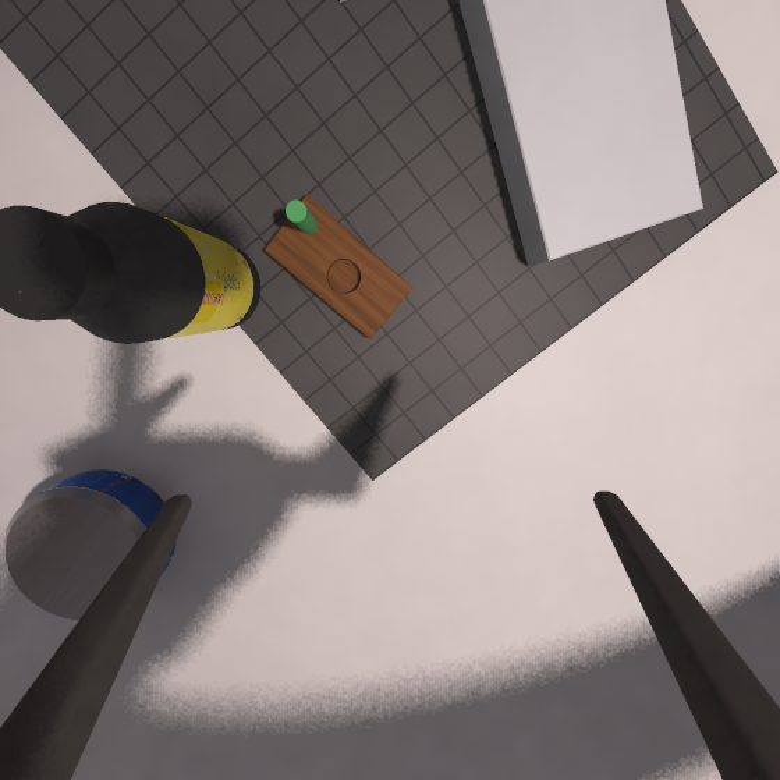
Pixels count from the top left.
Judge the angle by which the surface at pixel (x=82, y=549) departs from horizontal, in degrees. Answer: 0
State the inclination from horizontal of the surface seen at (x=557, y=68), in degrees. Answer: 0
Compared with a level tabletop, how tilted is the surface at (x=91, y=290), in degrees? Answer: 89
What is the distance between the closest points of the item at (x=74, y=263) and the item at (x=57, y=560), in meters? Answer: 0.10
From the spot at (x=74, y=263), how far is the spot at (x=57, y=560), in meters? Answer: 0.21
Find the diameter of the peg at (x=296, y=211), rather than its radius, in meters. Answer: 0.01
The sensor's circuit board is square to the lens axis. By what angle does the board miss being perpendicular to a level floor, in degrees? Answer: 79
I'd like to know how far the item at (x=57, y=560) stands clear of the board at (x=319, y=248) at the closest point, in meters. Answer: 0.16
